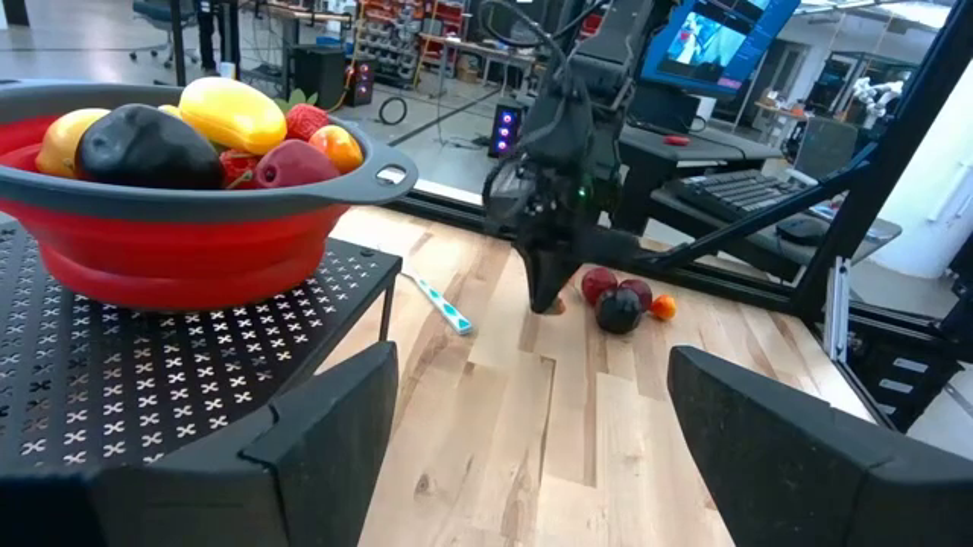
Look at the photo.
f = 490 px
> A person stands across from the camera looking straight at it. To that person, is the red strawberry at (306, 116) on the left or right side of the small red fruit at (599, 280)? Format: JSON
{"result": "right"}
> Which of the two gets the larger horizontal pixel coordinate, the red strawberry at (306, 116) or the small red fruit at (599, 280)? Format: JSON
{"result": "the small red fruit"}
